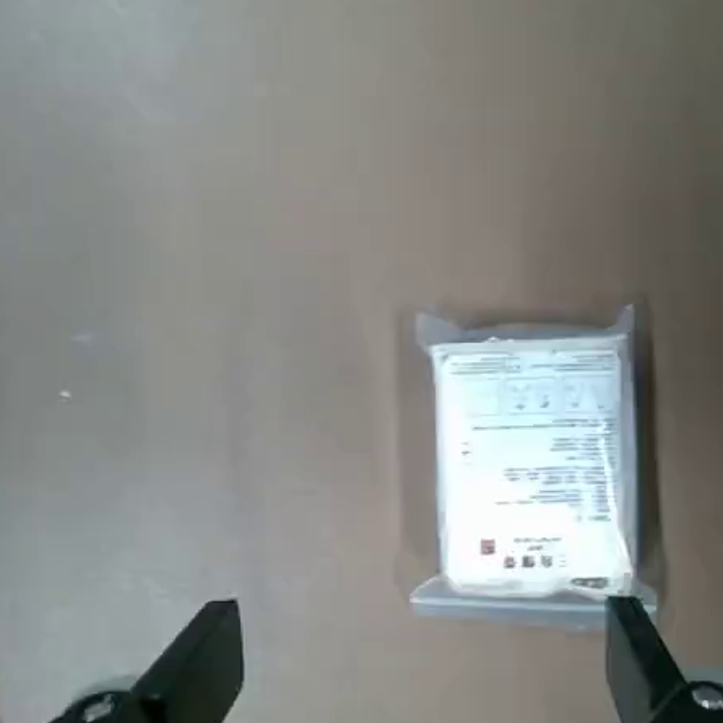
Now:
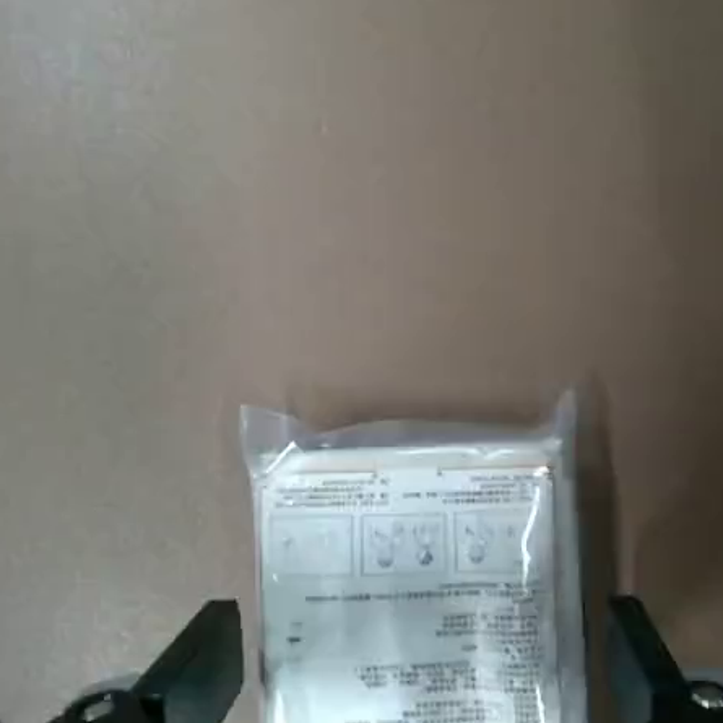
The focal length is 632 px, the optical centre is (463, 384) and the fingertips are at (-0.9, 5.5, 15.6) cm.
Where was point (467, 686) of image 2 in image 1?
[568, 481]
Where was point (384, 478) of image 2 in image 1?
[517, 356]
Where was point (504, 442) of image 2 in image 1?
[591, 335]
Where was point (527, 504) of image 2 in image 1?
[606, 372]
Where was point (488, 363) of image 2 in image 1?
[577, 285]
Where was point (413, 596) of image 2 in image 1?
[536, 427]
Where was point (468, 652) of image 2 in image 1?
[569, 460]
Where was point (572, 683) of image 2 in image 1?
[630, 480]
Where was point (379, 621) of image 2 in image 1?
[516, 441]
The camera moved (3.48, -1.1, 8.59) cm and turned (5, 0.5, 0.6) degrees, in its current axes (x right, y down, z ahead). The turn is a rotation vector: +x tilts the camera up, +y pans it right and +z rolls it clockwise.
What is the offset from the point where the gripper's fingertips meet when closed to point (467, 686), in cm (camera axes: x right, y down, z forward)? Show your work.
In image 1: (568, 481)
Lens distortion: small
Corrected for the turn = (568, 481) rotated by (-5, -0.5, -0.6) degrees = (565, 537)
Parallax in y = 537 - 686 = -149 px
Pixels from centre = 537 - 384 = 153 px
Depth = (focal length × move down - pixels from centre × move ahead) / parallax = (632 × (-1.1) - 153 × 8.59) / (-149) = (-695.2 - 1314.27) / (-149) = -2009.47 / (-149) = 13.5 cm
Right of the camera = (x - centre x) × depth / focal length = (467 - 463) × 13.5 / 632 = 0.1 cm
Down from the camera = (y - centre y) × depth / focal length = (686 - 384) × 13.5 / 632 = 6.5 cm
Offset = (right, down, depth) - fingertips = (0.1, 6.5, 13.5) - (-0.9, 5.5, 15.6) = (1.0, 1.0, -2.1) cm
Would closing now pinch that exact spot? yes
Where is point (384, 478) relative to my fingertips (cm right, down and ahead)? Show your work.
In image 1: (517, 356)
Lens distortion: small
Corrected for the turn = (517, 356) rotated by (-5, -0.5, -0.6) degrees = (511, 411)
Parallax in x = 511 - 384 = 127 px
Pixels from centre = 511 - 463 = 48 px
Depth = (focal length × move right - pixels from centre × move ahead) / parallax = (632 × 3.48 - 48 × 8.59) / 127 = (2199.36 - 412.32) / 127 = 1787.04 / 127 = 14.1 cm
Right of the camera = (x - centre x) × depth / focal length = (384 - 463) × 14.1 / 632 = -1.8 cm
Down from the camera = (y - centre y) × depth / focal length = (478 - 384) × 14.1 / 632 = 2.1 cm
Offset = (right, down, depth) - fingertips = (-1.8, 2.1, 14.1) - (-0.9, 5.5, 15.6) = (-0.9, -3.4, -1.5) cm
Would closing now pinch that exact spot? no
